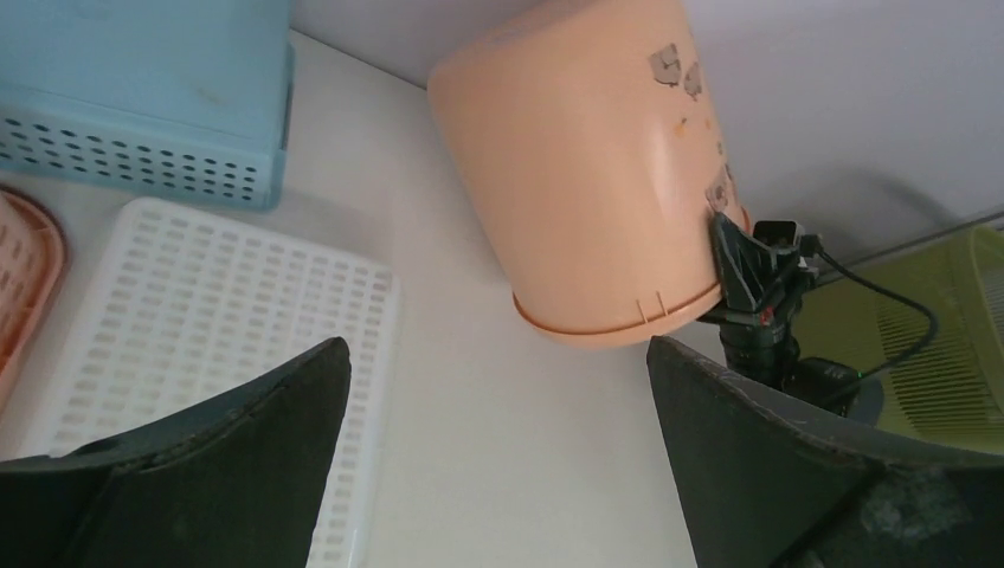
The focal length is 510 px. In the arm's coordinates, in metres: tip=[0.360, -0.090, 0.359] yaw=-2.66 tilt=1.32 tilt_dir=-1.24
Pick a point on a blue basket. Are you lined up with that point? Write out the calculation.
Blue basket: at (142, 95)
Where the gripper would land if it went straight down: (299, 445)
Offset right in the image ≈ -0.161 m
Offset up in the image ≈ 0.236 m
Image right, in the arm's axes = (cos(yaw), sin(yaw)) = (cos(-2.66), sin(-2.66)) = (-0.886, -0.463)
Image up, in the arm's axes = (-sin(yaw), cos(yaw)) = (0.463, -0.886)
Move = offset right × image right + offset up × image up = -0.161 × (-0.886, -0.463) + 0.236 × (0.463, -0.886) = (0.252, -0.135) m
New position = tip + move = (0.360, -0.090) + (0.252, -0.135) = (0.612, -0.225) m
Length of the move = √(0.252² + (-0.135)²) = 0.286 m
Lined up (within 0.02 m)? 0.286 ≥ 0.02, so no
